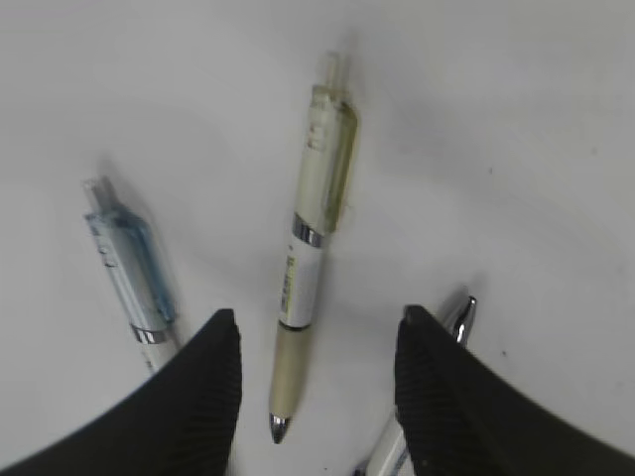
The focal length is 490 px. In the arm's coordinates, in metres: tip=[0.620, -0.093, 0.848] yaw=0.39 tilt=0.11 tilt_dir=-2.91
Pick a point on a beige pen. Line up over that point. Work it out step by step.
Beige pen: pixel (309, 267)
Where the gripper would land: (327, 242)
Error right in the image ≈ -0.006 m
Error up in the image ≈ -0.008 m
Image right, in the arm's axes = (cos(yaw), sin(yaw)) = (cos(0.39), sin(0.39)) = (0.925, 0.380)
Image up, in the arm's axes = (-sin(yaw), cos(yaw)) = (-0.380, 0.925)
Move = error right × image right + error up × image up = -0.006 × (0.925, 0.380) + (-0.008) × (-0.380, 0.925) = (-0.003, -0.010) m
New position = tip + move = (0.620, -0.093) + (-0.003, -0.010) = (0.617, -0.103) m
Length of the move = √((-0.003)² + (-0.010)²) = 0.010 m
Lined up already (within 0.02 m)? 0.010 < 0.02, so yes
